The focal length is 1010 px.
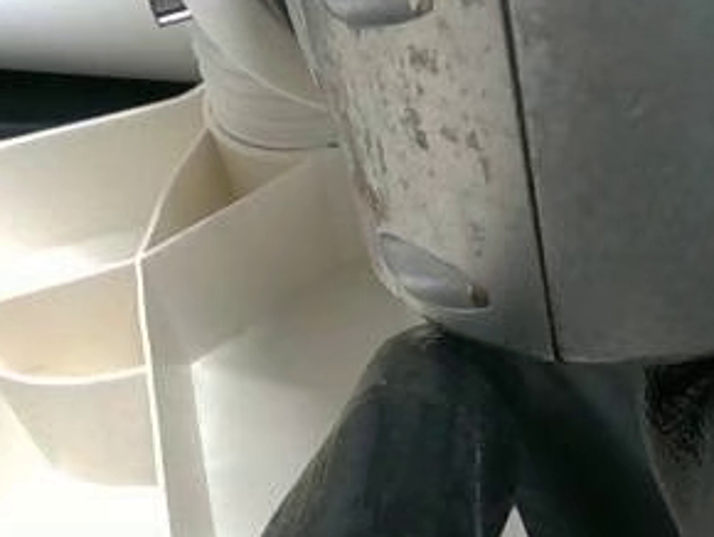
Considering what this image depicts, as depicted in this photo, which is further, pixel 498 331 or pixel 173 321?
pixel 173 321

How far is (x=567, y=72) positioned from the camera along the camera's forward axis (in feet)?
0.208

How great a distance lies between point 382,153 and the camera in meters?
0.076

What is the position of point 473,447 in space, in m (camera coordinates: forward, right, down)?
(0.072, 0.009, 0.013)

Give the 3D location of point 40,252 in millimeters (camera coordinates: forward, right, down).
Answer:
(245, -72, -4)

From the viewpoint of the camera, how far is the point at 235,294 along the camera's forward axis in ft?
0.746

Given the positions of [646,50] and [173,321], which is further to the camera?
[173,321]

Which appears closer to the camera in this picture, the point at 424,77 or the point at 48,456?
the point at 424,77

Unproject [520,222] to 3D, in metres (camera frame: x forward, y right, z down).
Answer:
(0.072, 0.012, -0.003)

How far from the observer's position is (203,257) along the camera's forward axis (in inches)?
8.60

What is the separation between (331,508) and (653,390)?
0.105 feet

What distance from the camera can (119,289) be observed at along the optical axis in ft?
0.720

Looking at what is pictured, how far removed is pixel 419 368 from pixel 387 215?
0.012 metres

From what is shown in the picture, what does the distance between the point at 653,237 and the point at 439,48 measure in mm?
20

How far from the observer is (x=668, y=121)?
0.064m

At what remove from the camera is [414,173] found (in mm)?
74

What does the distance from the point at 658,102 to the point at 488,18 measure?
0.040 ft

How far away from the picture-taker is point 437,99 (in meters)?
0.069

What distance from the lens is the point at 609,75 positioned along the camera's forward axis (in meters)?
0.063
